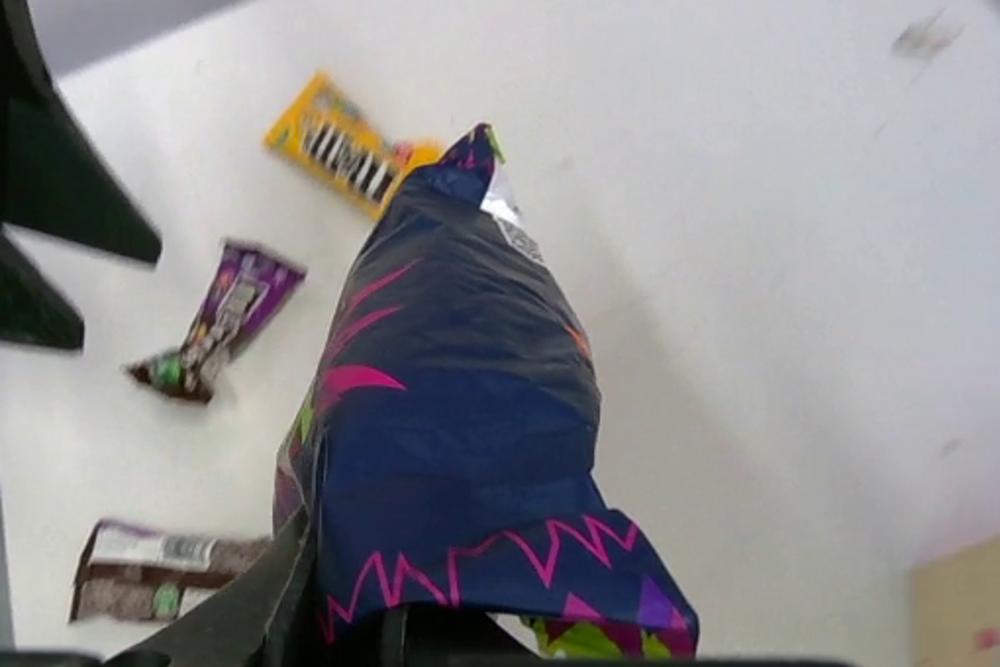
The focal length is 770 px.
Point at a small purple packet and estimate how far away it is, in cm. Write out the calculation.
Position in the image: (255, 281)
Endpoints: (163, 393), (269, 254)
Span in the image = √((269 − 163)² + (393 − 254)²) = 175 px
True span ≈ 11.2 cm
Depth = focal length × true span / span in the image = 770 × 11.2 / 175 = 49.3 cm
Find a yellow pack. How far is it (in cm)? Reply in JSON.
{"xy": [324, 130], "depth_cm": 51.8}
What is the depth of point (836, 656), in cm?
36.9
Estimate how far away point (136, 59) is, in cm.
61.6
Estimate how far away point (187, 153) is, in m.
0.569
